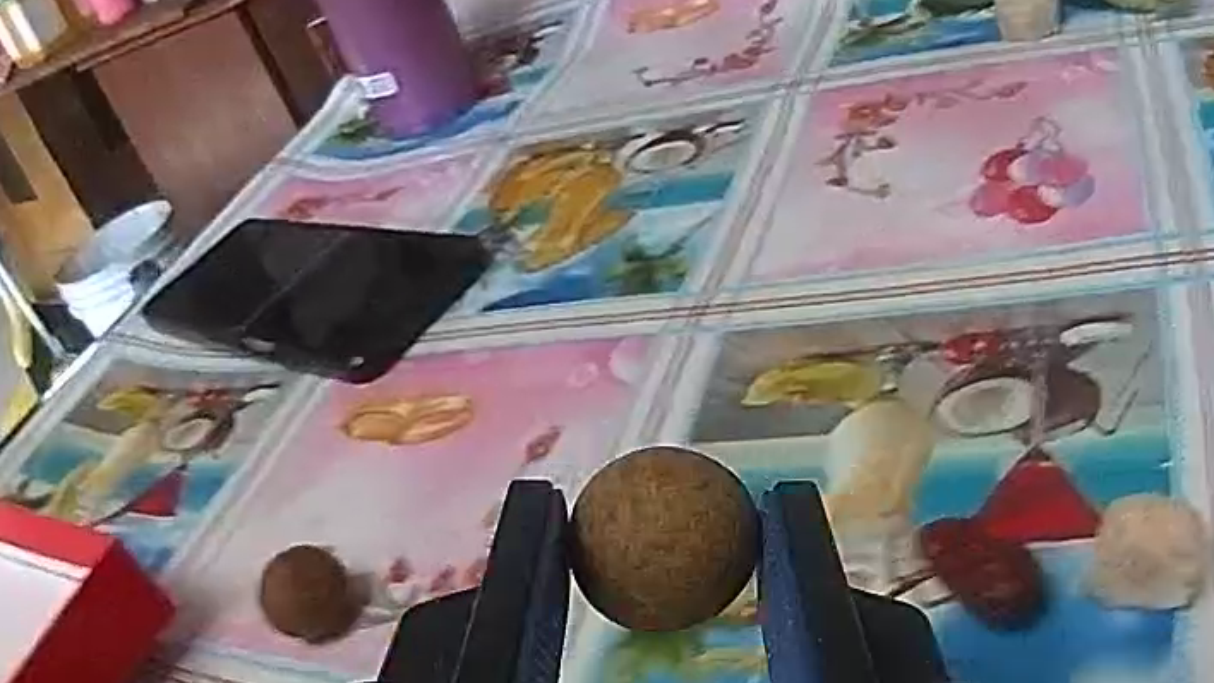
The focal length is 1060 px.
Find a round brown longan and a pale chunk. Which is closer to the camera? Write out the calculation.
Round brown longan: at (664, 537), depth ~ 11.5 cm
Pale chunk: at (1153, 555), depth ~ 17.5 cm
Comparison: 11.5 < 17.5
Closer to the camera: round brown longan
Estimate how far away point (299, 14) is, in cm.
152.0
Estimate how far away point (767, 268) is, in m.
0.33
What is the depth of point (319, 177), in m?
0.54
